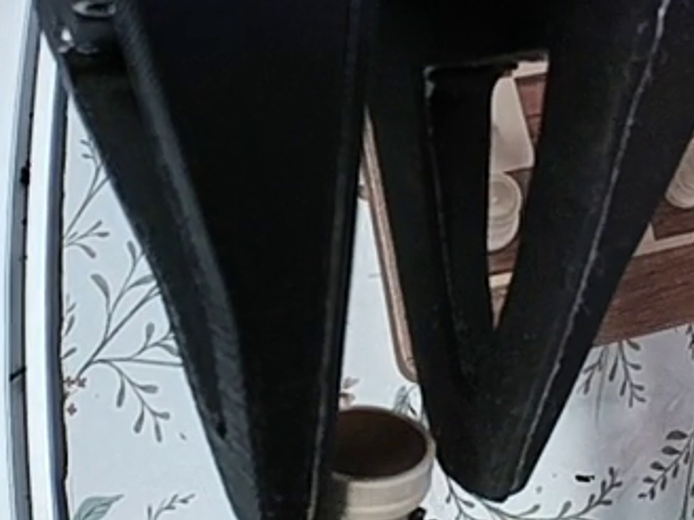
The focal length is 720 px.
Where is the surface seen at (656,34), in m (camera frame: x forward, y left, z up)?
(0.066, -0.032, 0.022)

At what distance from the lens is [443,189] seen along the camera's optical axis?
0.346 ft

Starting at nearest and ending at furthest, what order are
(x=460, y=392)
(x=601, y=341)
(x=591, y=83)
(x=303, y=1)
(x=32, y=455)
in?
(x=303, y=1)
(x=591, y=83)
(x=460, y=392)
(x=601, y=341)
(x=32, y=455)

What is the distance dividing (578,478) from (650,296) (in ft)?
0.208

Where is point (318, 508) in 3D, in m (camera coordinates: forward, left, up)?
(0.076, 0.003, -0.027)

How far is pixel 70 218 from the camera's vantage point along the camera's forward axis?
10.09 inches

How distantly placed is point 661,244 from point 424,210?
0.127m

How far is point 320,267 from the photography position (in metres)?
0.060

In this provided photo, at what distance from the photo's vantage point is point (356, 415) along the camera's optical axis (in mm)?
89

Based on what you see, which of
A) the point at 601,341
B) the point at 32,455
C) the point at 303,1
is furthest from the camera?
the point at 32,455

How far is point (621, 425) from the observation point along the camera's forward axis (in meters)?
0.218

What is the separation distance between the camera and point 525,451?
0.089 metres

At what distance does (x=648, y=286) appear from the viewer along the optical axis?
0.658ft

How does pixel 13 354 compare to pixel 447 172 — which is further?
pixel 13 354

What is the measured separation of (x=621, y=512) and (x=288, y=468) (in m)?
0.182

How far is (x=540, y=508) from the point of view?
217 mm

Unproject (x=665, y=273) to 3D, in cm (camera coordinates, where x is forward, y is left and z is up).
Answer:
(20.1, -9.4, -0.6)

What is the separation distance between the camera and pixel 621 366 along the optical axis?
22.2cm

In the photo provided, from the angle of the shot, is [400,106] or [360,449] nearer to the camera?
[360,449]

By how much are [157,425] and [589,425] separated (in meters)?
0.143

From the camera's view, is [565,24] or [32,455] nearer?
[565,24]

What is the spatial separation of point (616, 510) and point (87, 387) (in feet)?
0.604
